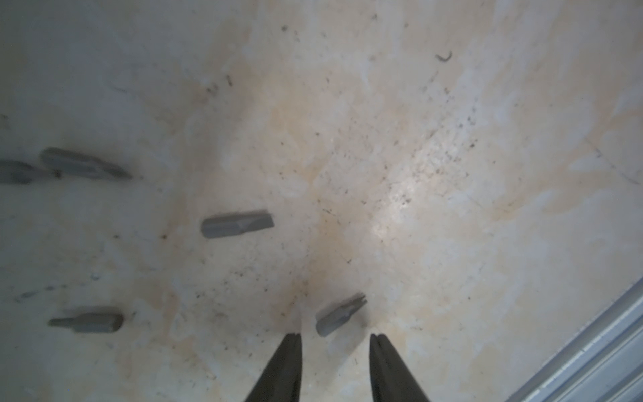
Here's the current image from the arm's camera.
Prompt: what move, relative to the hand itself, reaches the aluminium rail at pixel x=591, y=365
A rough figure will do.
Response: Right 0.14 m / down 0.03 m / forward 0.01 m.

